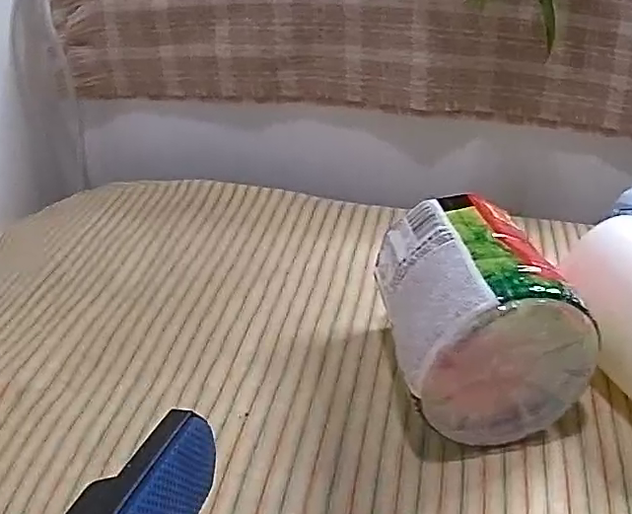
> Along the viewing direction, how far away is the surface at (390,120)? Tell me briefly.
In camera coordinates, the surface at (390,120) has a depth of 0.433 meters.
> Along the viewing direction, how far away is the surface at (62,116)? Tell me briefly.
In camera coordinates, the surface at (62,116) has a depth of 0.482 meters.
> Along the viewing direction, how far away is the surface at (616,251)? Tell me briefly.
In camera coordinates, the surface at (616,251) has a depth of 0.259 meters.
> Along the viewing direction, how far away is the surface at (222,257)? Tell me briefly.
In camera coordinates, the surface at (222,257) has a depth of 0.378 meters.
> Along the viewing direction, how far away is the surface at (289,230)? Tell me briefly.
In camera coordinates, the surface at (289,230) has a depth of 0.404 meters.
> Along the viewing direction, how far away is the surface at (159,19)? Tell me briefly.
In camera coordinates, the surface at (159,19) has a depth of 0.420 meters.
